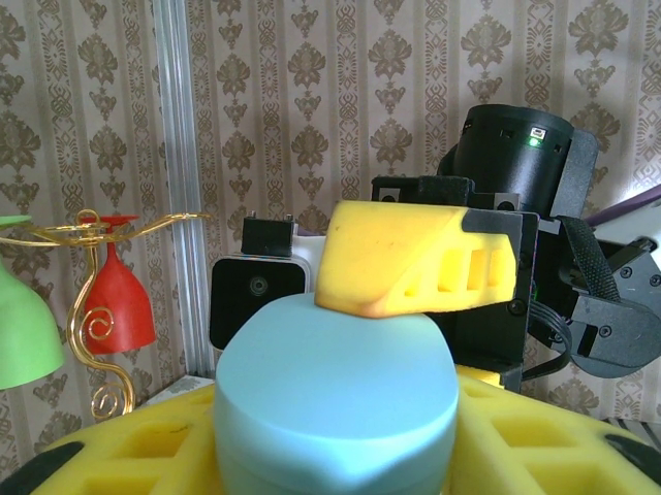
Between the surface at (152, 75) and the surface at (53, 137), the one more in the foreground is the surface at (53, 137).
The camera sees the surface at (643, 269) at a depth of 8 inches.
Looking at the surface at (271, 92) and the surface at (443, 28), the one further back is the surface at (271, 92).
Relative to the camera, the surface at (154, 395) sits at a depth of 29 inches.
